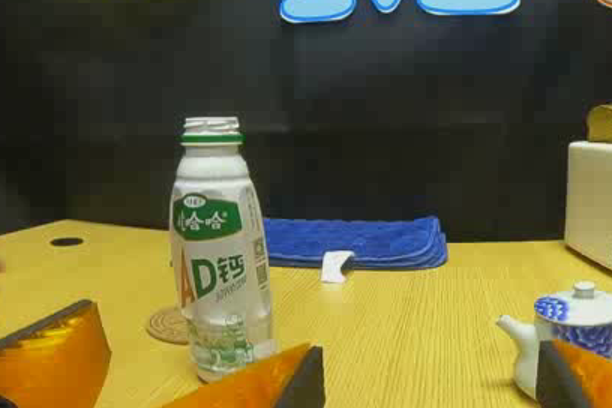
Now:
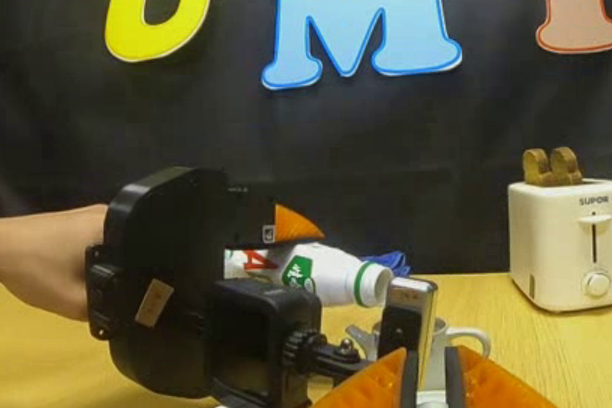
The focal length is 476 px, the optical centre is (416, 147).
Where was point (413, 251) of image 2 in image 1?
[447, 216]
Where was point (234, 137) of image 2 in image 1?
[243, 77]
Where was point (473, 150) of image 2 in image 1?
[525, 103]
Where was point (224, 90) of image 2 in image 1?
[232, 22]
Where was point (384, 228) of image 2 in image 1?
[410, 190]
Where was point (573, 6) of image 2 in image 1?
out of view
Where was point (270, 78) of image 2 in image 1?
[291, 10]
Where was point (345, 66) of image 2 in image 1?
[384, 1]
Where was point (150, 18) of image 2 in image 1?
out of view
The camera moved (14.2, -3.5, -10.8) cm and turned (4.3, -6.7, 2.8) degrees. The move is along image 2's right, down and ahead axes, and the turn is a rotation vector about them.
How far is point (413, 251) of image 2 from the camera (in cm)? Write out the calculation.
Match in image 1: (447, 216)
Lens distortion: too large to triangulate
Depth by eye ≈ 80.0 cm
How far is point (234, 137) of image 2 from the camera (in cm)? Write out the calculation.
Match in image 1: (243, 77)
Lens distortion: too large to triangulate
Depth by eye ≈ 82.5 cm
